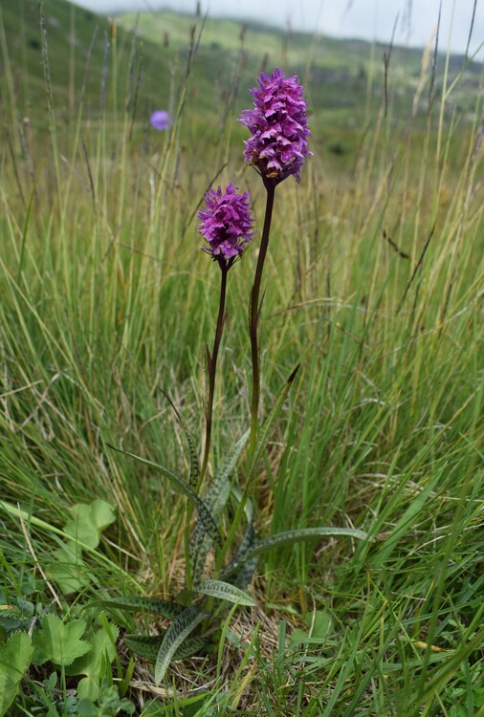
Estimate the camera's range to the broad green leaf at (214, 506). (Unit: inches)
about 16.4 inches
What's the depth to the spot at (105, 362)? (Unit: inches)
about 20.8 inches
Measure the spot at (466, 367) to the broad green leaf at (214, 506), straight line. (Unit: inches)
about 8.1 inches
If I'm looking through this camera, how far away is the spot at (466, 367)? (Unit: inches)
about 20.2 inches
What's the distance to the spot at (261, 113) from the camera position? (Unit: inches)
about 12.3 inches
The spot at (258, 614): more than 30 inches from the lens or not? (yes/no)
no
